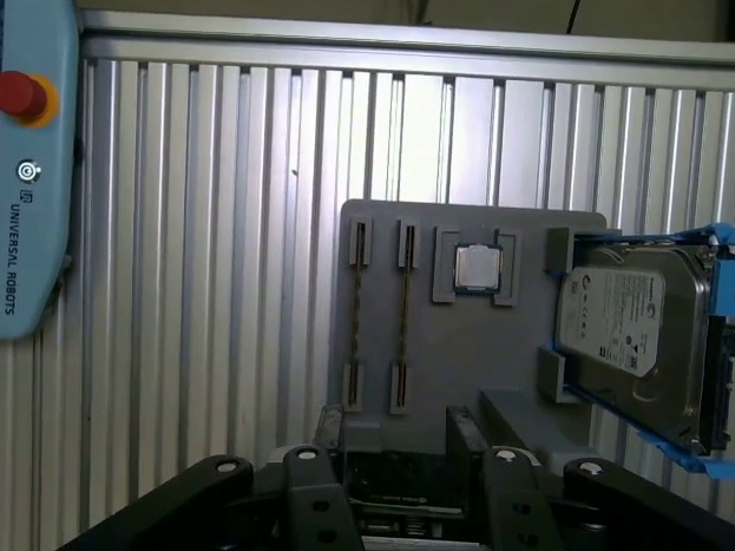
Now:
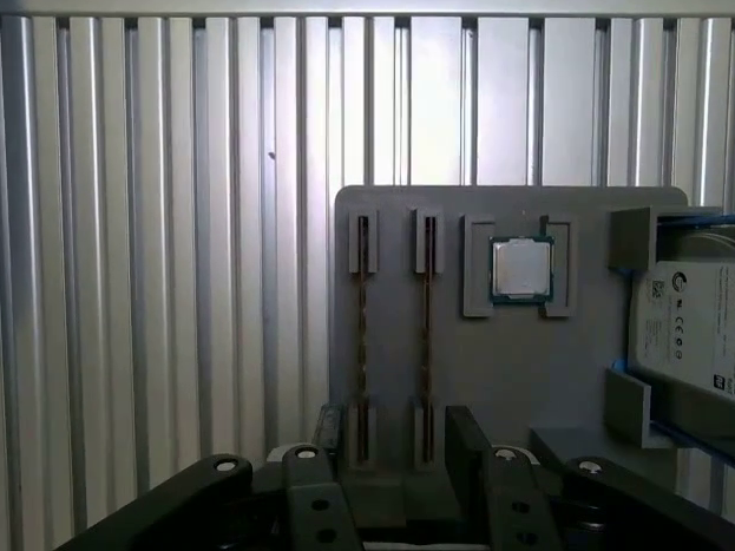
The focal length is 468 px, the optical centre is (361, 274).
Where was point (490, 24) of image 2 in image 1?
[464, 82]
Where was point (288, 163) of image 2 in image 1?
[307, 179]
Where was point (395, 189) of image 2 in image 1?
[386, 203]
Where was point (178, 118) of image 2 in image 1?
[225, 141]
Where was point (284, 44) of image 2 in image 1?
[309, 89]
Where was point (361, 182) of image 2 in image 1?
[361, 196]
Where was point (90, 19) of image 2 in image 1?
[163, 64]
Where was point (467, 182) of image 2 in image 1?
[442, 198]
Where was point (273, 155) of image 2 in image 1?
[295, 172]
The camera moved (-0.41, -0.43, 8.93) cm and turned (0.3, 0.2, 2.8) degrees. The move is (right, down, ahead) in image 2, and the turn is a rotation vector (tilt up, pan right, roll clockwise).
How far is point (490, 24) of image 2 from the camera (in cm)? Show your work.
Same point in image 1: (464, 82)
Lens distortion: small
Corrected for the turn = (464, 82) rotated by (-0.3, -0.2, -2.8) degrees = (453, 80)
Shift in y = 80 − 24 = 56 px
Pixels from centre = 80 − 274 = -194 px
Depth = (focal length × move down − pixels from centre × move ahead) / shift = (468 × (-0.43) − (-194) × 8.93) / 56 = (-201.24 − (-1732.42)) / 56 = 1531.18 / 56 = 27.3 cm
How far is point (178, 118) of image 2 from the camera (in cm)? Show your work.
Same point in image 1: (225, 141)
Lens distortion: small
Corrected for the turn = (225, 141) rotated by (-0.3, -0.2, -2.8) degrees = (217, 150)
Shift in x = 217 − 178 = 39 px
Pixels from centre = 217 − 361 = -144 px
Depth = (focal length × move right − pixels from centre × move ahead) / shift = (468 × (-0.41) − (-144) × 8.93) / 39 = (-191.88 − (-1285.92)) / 39 = 1094.04 / 39 = 28.1 cm
